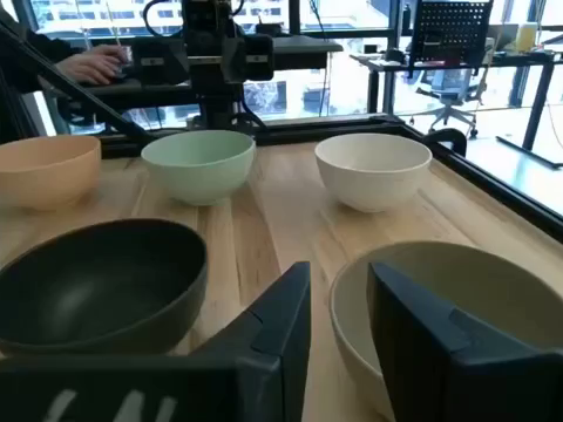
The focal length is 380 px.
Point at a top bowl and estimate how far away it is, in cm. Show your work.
Position in the image: (208, 177)
Edge pixels: (148, 167), (250, 167)
Span in pixels = 250 − 148 = 102 px
Actual span ≈ 12.8 cm
Depth = focal length × actual span ÷ span in pixels = 380 × 12.8 ÷ 102 = 47.7 cm
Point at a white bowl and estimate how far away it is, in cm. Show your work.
Position in the image: (372, 174)
Edge pixels: (320, 172), (426, 172)
Span in pixels = 426 − 320 = 106 px
Actual span ≈ 12.8 cm
Depth = focal length × actual span ÷ span in pixels = 380 × 12.8 ÷ 106 = 45.9 cm
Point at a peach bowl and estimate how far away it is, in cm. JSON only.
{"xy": [38, 171], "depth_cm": 45.8}
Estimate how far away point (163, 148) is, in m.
0.547
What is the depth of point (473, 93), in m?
3.650
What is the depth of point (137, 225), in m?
0.344
